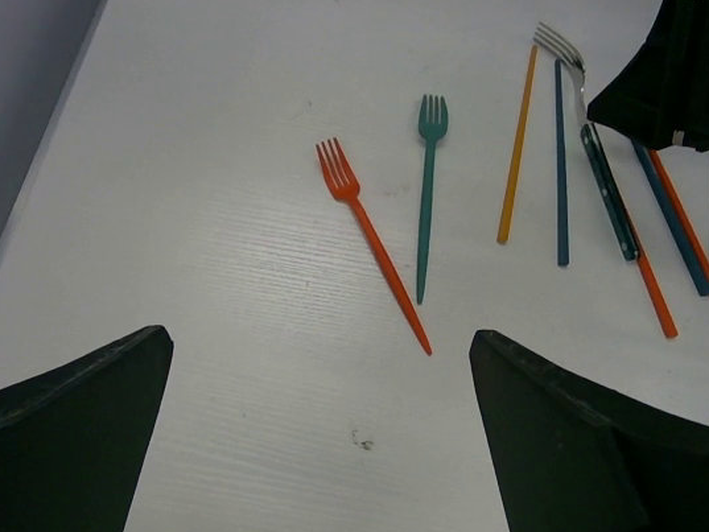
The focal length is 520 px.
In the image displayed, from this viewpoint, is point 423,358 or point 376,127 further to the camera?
point 376,127

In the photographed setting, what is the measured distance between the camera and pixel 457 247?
38.9cm

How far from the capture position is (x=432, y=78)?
43.6cm

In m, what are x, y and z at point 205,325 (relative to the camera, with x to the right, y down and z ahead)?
(-0.105, 0.042, 0.359)

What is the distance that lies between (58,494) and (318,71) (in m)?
0.398

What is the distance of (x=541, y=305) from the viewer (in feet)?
1.240

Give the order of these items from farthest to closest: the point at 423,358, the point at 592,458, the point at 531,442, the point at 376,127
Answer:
the point at 376,127
the point at 423,358
the point at 531,442
the point at 592,458

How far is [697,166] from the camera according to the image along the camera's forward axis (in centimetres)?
42.3

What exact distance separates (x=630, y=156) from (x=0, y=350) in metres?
0.497

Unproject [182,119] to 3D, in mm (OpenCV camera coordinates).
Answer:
(-137, -117, 410)

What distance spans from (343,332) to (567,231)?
0.187 metres

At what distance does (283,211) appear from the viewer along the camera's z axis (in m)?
0.389

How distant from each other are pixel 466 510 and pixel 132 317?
0.857 ft

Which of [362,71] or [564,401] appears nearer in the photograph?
[564,401]

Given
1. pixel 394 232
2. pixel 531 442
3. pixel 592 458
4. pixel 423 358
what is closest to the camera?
pixel 592 458

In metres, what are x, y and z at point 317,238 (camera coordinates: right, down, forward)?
(-0.028, -0.020, 0.384)

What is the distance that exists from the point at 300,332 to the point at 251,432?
7.5 centimetres

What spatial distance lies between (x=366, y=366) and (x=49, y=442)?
280 millimetres

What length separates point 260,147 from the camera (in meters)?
0.406

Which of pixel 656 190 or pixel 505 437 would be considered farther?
pixel 656 190

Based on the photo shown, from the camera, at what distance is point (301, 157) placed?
15.94 inches

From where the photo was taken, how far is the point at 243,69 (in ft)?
1.405

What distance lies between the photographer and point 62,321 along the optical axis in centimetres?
35.4
